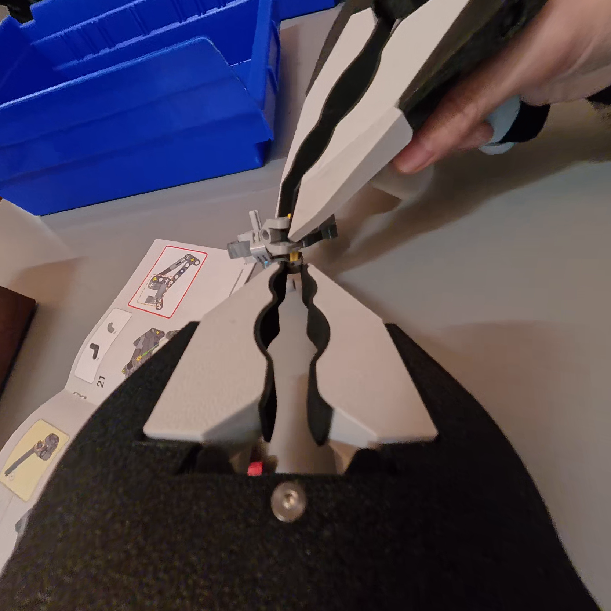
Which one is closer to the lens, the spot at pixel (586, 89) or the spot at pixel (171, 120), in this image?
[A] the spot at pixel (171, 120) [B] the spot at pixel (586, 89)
[B]

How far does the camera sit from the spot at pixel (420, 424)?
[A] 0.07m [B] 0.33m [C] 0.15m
[A]

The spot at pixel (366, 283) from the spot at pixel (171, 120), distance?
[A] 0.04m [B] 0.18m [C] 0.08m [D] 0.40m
[B]

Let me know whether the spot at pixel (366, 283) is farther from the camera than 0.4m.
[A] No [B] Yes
[A]

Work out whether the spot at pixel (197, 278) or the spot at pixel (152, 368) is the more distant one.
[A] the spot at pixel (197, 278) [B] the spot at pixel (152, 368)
[A]

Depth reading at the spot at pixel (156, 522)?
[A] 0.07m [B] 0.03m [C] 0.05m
[C]

